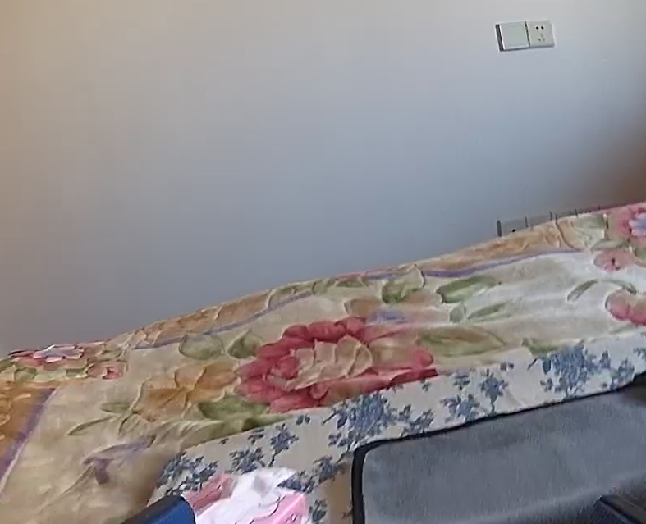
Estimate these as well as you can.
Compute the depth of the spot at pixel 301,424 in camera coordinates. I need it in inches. 24.6in
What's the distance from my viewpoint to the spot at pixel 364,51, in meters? 1.663m
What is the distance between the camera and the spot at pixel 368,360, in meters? 0.786m
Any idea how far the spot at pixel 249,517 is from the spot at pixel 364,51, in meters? 1.501m
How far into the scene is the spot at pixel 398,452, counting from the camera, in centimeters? 51.8cm
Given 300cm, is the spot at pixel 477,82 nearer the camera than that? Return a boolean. True
